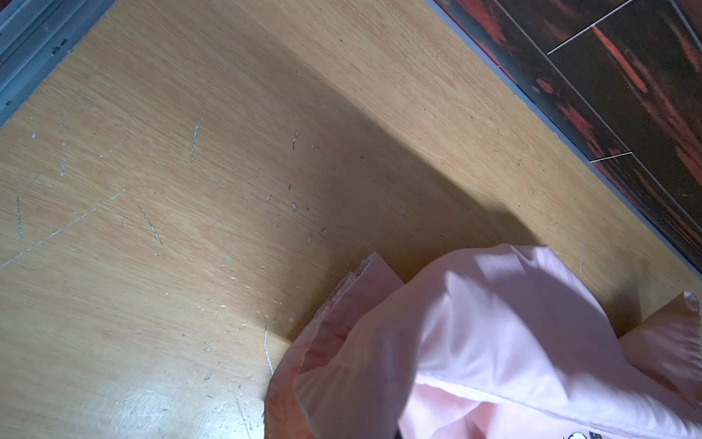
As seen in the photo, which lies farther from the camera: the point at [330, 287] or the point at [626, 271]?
Comparing how far the point at [330, 287] and the point at [626, 271] are from the camera, the farther is the point at [626, 271].

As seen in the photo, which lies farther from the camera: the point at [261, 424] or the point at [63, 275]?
Comparing how far the point at [261, 424] and the point at [63, 275] are from the camera, the farther is the point at [261, 424].

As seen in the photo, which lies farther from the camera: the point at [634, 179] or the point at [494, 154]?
Comparing how far the point at [634, 179] and the point at [494, 154] are from the camera, the farther is the point at [634, 179].

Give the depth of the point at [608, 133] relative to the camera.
In this image, the depth of the point at [608, 133] is roughly 16.3 inches.

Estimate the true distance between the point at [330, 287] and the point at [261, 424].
The 3D distance between the point at [330, 287] and the point at [261, 424] comes to 4.9 inches.

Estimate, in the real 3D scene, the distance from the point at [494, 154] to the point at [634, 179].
A string stretched from the point at [494, 154] to the point at [634, 179] would measure 12.6 inches.

